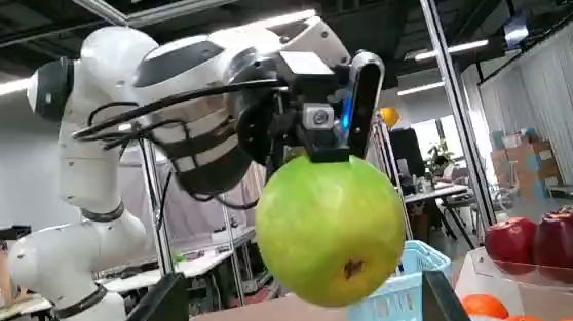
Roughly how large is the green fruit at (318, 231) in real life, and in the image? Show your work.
Actual size ≈ 7.6 cm
Edge pixels: (257, 231), (404, 231)
Size in pixels = 404 - 257 = 147 px
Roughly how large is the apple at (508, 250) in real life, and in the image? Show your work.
Actual size ≈ 7.6 cm
Edge pixels: (507, 271), (511, 217)
Size in pixels = √((511 - 507)² + (271 - 217)²) = 54 px
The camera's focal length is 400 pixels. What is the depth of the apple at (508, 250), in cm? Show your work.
Distance from the camera = focal length · actual size / size in pixels = 400 · 7.6 / 54 = 56.3 cm
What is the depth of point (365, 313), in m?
0.691
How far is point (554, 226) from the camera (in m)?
0.492
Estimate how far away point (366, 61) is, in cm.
25.4
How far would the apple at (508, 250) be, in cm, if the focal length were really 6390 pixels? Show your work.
Distance from the camera = focal length · actual size / size in pixels = 6390 · 7.6 / 54 = 899.3 cm
